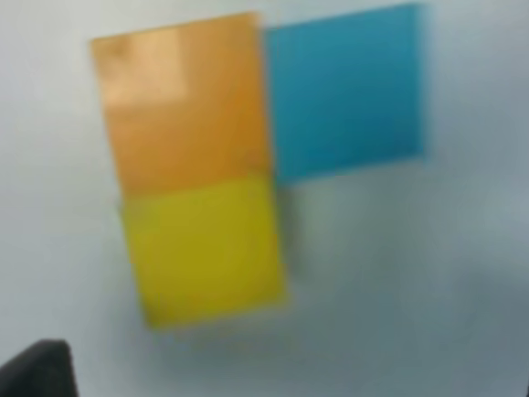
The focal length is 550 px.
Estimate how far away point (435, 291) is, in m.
0.203
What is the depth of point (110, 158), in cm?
18.5
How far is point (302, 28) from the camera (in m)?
0.178
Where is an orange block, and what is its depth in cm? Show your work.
Pixel: (182, 87)
Edges: (173, 26), (201, 186)
Size in pixels = sqrt((201 - 173)^2 + (186 - 26)^2) = 162 px
Physical size ≈ 5.1 cm
Distance from the camera = focal length * physical size / size in pixels = 550 * 5.1 / 162 = 17.3 cm
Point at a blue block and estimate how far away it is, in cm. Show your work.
Pixel: (344, 73)
Edges: (270, 105), (420, 83)
Size in pixels = sqrt((420 - 270)^2 + (105 - 83)^2) = 152 px
Physical size ≈ 5.0 cm
Distance from the camera = focal length * physical size / size in pixels = 550 * 5.0 / 152 = 18.1 cm
